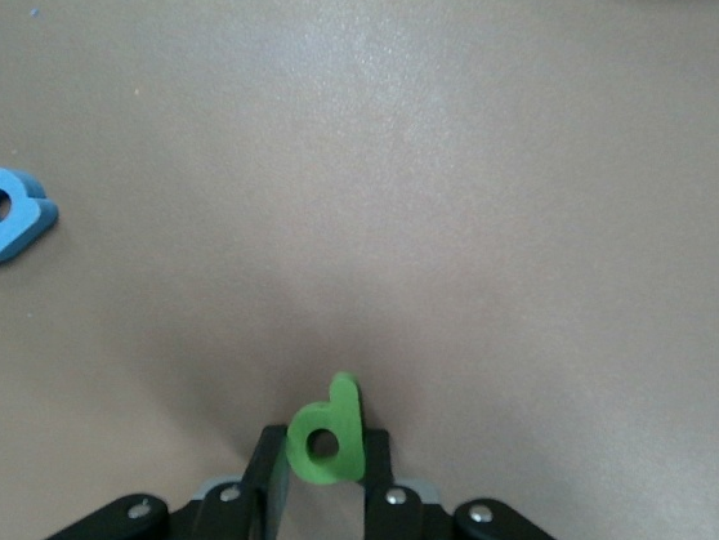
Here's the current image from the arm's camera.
A straight line from the surface at (576, 285) to the surface at (543, 205) would be 3 cm long.
The z-distance from the camera to the surface at (59, 182) is 16 cm.
The distance of the surface at (59, 182) from the surface at (197, 92) is about 5 cm.
